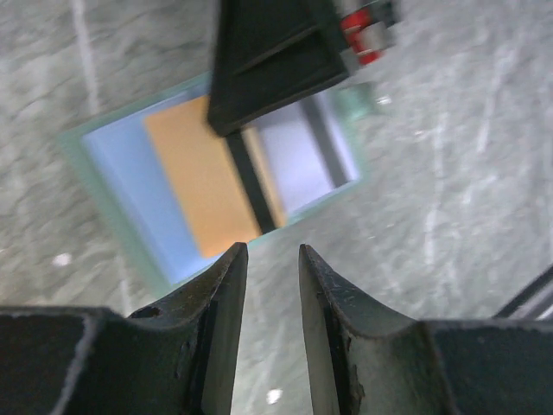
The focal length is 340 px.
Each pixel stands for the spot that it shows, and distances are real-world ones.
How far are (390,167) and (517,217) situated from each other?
141mm

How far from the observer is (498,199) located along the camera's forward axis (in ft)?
0.924

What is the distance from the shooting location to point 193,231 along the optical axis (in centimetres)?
19.4

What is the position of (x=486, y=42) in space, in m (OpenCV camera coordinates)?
(0.164, -0.130, 0.260)

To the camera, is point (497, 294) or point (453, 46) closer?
point (453, 46)

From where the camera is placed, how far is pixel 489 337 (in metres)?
0.031

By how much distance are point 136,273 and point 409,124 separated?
0.208 metres

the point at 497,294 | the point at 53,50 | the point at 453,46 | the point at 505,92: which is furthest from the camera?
the point at 497,294

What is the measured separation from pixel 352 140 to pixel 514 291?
21.5 centimetres

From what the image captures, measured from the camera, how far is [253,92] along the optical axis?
16.0 centimetres

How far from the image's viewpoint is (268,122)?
19.9 centimetres

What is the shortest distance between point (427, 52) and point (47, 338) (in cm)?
27.9

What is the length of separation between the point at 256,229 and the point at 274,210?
0.016m

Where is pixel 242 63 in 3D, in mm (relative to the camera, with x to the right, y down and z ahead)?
(-15, -66, 153)

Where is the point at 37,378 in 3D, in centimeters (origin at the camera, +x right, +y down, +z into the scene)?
(-2.1, 1.5, 3.0)

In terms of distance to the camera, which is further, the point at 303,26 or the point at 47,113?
the point at 47,113

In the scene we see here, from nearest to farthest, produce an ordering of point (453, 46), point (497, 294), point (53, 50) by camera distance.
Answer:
1. point (53, 50)
2. point (453, 46)
3. point (497, 294)

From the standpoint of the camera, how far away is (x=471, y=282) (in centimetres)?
28.1

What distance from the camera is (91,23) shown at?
0.172m

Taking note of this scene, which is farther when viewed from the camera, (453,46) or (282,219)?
(453,46)

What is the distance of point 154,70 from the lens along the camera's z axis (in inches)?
7.26

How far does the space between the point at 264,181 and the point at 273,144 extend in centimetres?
2.3

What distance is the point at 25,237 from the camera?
0.568ft
